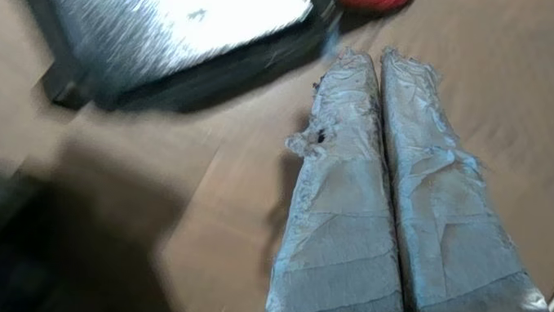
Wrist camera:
Pixel (268, 141) lies at roughly 0.589 meters from the camera.
Along the camera's viewing axis, pixel (200, 262) is 0.613 meters out.
The picture puts pixel (544, 163) at a depth of 0.587 meters.
Pixel (419, 33) appears at a camera distance of 0.566 meters.
In terms of distance to the camera, between pixel (244, 209) and pixel (123, 8) the larger belongs to pixel (244, 209).
The real-world distance between pixel (544, 163) and pixel (123, 8) is approximately 0.484 meters.
